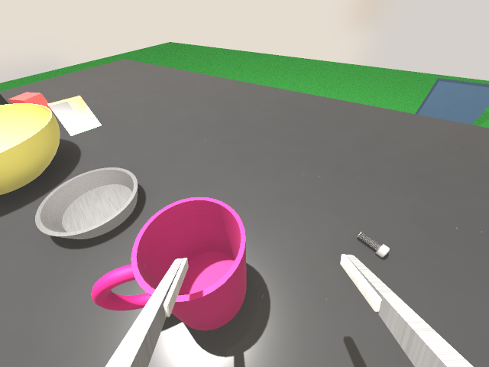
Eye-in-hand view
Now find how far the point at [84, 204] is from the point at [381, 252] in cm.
approximately 35.4 cm
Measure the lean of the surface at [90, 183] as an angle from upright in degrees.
approximately 23°
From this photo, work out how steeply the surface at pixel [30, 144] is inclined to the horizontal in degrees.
approximately 84°
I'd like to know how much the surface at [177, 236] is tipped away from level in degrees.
approximately 90°
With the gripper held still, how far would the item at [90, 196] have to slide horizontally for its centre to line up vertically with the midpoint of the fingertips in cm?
approximately 22.9 cm
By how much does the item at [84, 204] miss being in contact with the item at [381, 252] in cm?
approximately 26.1 cm
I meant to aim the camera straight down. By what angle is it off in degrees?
approximately 45°
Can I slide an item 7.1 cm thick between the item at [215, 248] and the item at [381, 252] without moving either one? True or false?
true
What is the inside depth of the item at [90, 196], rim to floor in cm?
approximately 2.1 cm
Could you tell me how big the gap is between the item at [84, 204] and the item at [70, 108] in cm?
approximately 18.1 cm
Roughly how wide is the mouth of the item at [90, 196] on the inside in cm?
approximately 9.8 cm
